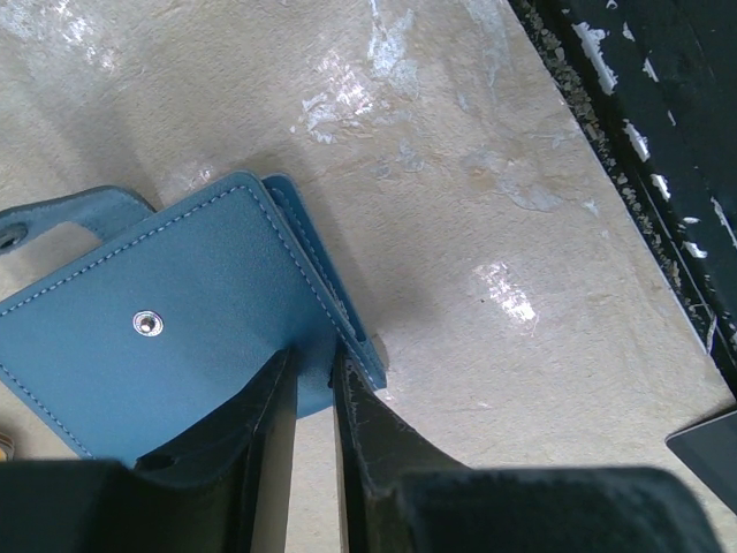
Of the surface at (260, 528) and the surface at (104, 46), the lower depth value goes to the surface at (260, 528).
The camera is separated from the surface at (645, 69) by 4.7 in.
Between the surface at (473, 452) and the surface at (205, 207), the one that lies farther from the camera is the surface at (473, 452).
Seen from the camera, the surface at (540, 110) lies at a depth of 5.0 in.
